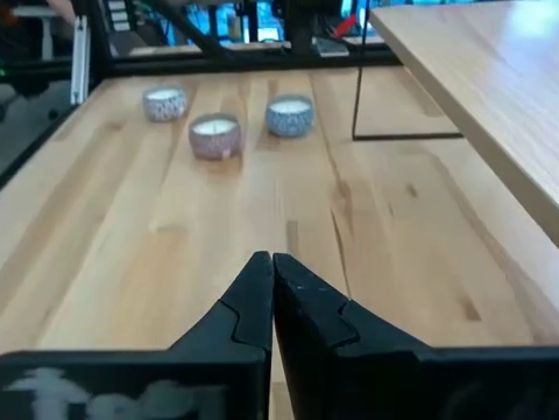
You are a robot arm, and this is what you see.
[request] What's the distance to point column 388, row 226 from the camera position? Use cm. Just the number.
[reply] 35.3
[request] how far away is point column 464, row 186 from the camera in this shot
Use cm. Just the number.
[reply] 40.2
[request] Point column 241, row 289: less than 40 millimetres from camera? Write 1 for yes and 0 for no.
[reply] 0
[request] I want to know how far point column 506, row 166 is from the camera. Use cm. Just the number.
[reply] 16.9
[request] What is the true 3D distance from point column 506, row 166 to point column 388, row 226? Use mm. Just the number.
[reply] 188
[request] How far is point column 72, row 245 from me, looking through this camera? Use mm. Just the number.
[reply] 332
